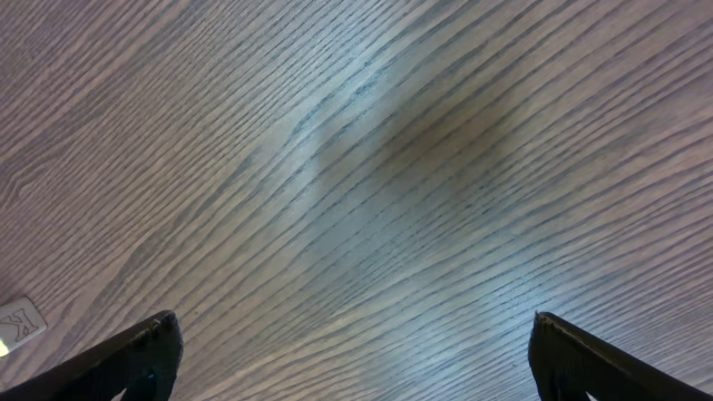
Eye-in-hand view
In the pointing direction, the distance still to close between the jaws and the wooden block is 0.13 metres.
